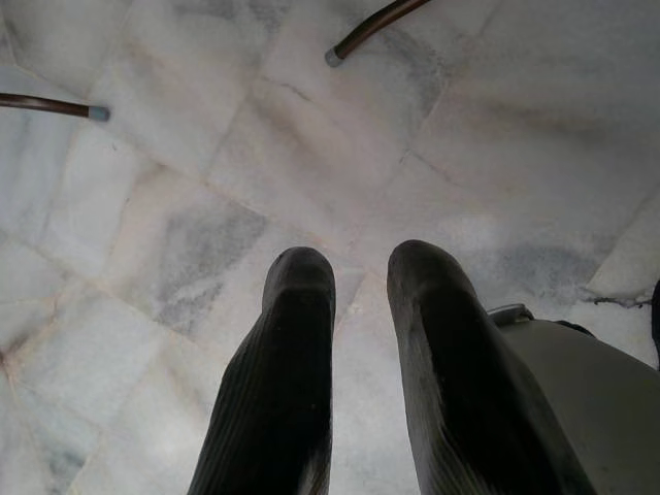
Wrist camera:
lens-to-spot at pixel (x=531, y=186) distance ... 592 mm.
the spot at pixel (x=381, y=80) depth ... 627 mm.
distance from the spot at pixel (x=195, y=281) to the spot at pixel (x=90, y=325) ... 225 mm.
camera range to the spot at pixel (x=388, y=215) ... 630 mm.
